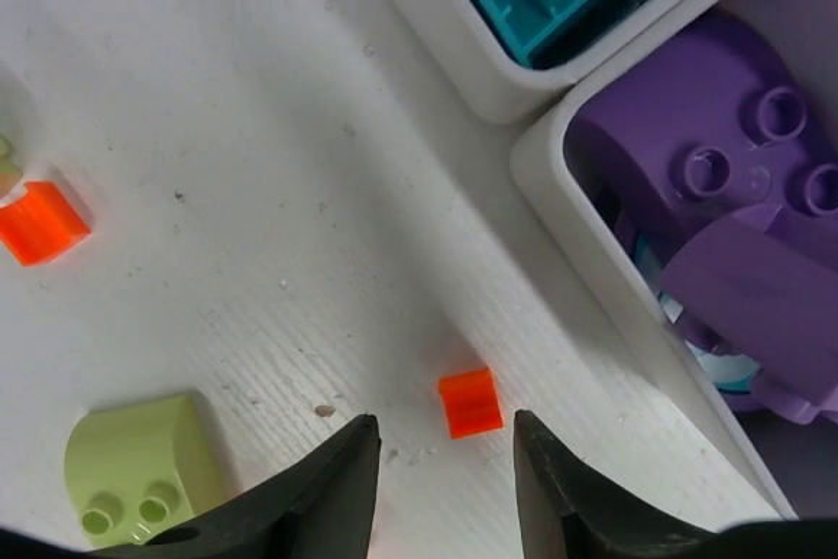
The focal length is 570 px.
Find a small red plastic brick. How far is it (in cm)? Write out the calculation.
Position in the image: (468, 394)
Edge pixels: (463, 374), (478, 433)
Size in the image = sqrt((478 - 463)**2 + (433 - 374)**2) = 61 px
True size ~ 1.8 cm
Distance from the camera = focal length * true size / size in the image = 570 * 1.8 / 61 = 16.8 cm
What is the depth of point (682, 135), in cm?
10.1
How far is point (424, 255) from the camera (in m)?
0.158
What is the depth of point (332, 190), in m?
0.152
